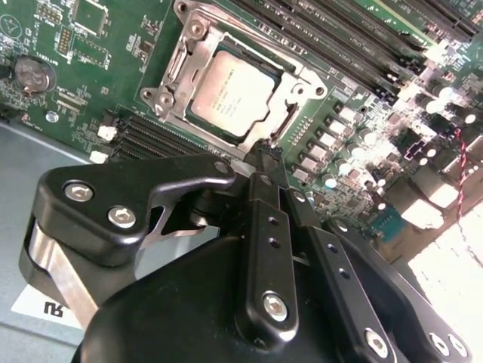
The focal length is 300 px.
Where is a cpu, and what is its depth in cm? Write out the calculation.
Pixel: (227, 90)
Endpoints: (203, 79), (266, 113)
Span in the image = sqrt((266 - 203)^2 + (113 - 79)^2) = 72 px
True span ≈ 4.4 cm
Depth = focal length * true span / span in the image = 300 * 4.4 / 72 = 18.3 cm
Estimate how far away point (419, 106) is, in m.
0.191
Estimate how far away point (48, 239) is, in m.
0.071
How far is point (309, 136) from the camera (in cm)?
20.4
